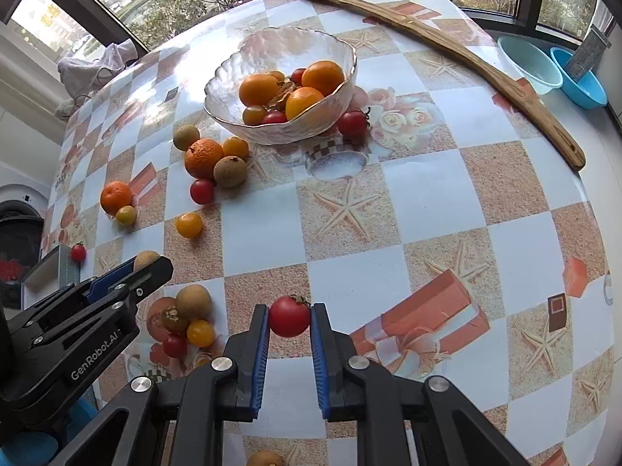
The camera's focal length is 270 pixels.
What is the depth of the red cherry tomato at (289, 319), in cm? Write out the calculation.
Actual size ≈ 1.9 cm
Edges: (289, 295), (289, 338)
Apparent size = 338 − 295 = 43 px
Distance = focal length × actual size ÷ apparent size = 270 × 1.9 ÷ 43 = 11.9 cm
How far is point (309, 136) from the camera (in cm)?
20.6
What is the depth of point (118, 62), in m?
0.572
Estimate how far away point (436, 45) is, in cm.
17.5
